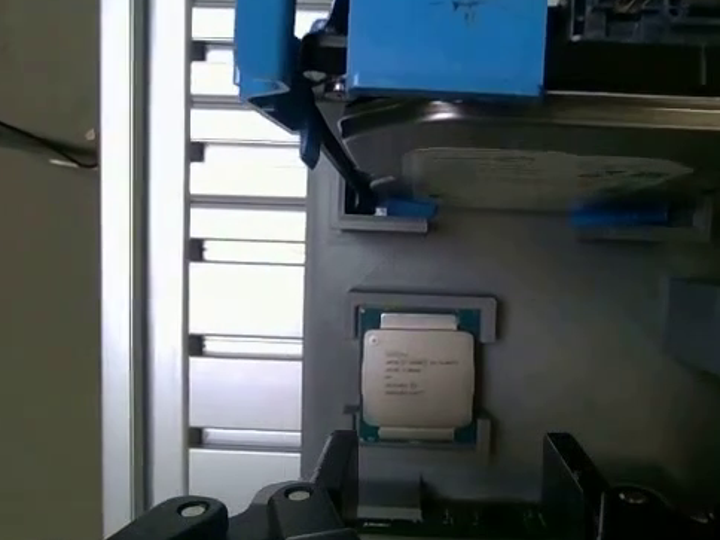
**Question:** Next, the distance between the cpu @ (417, 384) and the surface at (275, 427). (in mm)
**Answer:** The direct distance between the cpu @ (417, 384) and the surface at (275, 427) works out to 67 mm.

**Question:** Where along the depth axis is the cpu @ (417, 384), counting from the camera? (in mm)
**Answer:** The cpu @ (417, 384) has a depth from the camera of 213 mm.

**Question:** i need the depth for the surface at (92, 119)
(in mm)
**Answer:** Looking through the camera, the surface at (92, 119) is about 1067 mm away.

**Question:** Depth of the surface at (682, 9) from the viewer? (in mm)
**Answer:** The camera sees the surface at (682, 9) at a depth of 76 mm.

**Question:** Tell me how far into the scene the surface at (14, 21) sits, measured from the camera. (in mm)
**Answer:** Along the camera's viewing axis, the surface at (14, 21) is 1074 mm out.

**Question:** The surface at (686, 192) vs the surface at (680, 421), which is nearer the lens?
**Answer:** Of the surface at (686, 192) and the surface at (680, 421), the shallower in depth is the surface at (686, 192).

**Question:** How far is the surface at (332, 299) from me, looking through this camera? (in mm)
**Answer:** Relative to the camera, the surface at (332, 299) sits at a depth of 229 mm.

